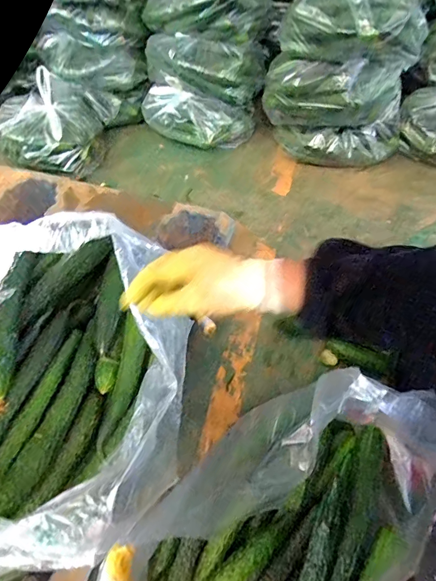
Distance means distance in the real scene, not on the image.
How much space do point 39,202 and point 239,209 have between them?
1.750 feet

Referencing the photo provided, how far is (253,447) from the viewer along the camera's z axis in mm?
588

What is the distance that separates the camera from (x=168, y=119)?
119.9cm

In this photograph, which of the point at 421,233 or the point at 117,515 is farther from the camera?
the point at 421,233

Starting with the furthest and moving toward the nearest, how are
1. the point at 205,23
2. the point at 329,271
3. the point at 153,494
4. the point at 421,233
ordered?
the point at 205,23 > the point at 421,233 > the point at 153,494 > the point at 329,271

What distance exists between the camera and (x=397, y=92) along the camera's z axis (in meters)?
1.101

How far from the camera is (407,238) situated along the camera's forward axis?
0.970 m

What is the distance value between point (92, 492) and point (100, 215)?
397mm

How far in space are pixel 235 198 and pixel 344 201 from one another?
12.12 inches

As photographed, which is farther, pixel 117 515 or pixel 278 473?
pixel 278 473

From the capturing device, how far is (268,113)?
1.178 metres

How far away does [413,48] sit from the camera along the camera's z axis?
3.303ft

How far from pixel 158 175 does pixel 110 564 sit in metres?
1.084

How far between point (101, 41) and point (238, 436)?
1.164 m

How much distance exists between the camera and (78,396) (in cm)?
54.5

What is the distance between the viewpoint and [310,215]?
0.985m

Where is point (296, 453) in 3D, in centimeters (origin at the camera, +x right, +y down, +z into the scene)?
(9.6, 19.9, 49.0)

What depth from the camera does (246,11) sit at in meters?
1.097

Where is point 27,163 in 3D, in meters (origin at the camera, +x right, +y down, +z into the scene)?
(-0.555, -0.372, 1.149)

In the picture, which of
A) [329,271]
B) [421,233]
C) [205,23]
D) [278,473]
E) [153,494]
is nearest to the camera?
[329,271]

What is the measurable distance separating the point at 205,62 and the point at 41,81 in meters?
0.489

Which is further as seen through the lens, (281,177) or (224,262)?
(281,177)

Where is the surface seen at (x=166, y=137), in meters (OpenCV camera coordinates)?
(-0.167, -0.501, 1.292)
